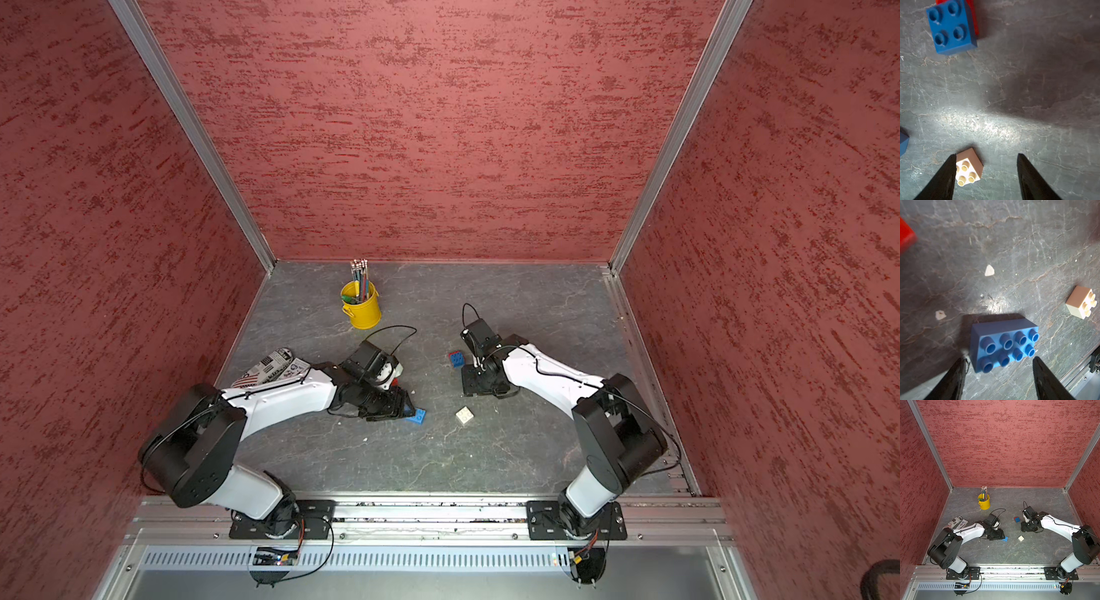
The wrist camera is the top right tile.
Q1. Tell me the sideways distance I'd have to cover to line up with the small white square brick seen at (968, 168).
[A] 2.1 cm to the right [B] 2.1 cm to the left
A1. [B]

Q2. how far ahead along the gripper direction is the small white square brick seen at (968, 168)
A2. 2.6 cm.

